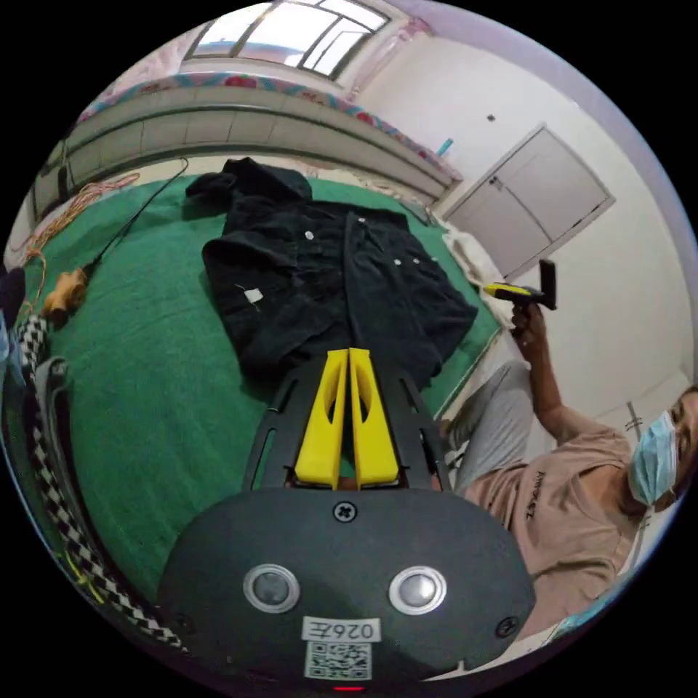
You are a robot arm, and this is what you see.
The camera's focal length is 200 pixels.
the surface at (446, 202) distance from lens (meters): 1.89
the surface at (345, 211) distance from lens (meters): 0.44
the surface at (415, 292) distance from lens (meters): 0.44
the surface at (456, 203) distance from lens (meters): 1.82
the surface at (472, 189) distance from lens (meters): 1.60
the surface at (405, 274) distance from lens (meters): 0.44
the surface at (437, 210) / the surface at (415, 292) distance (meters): 2.46
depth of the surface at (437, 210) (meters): 2.02
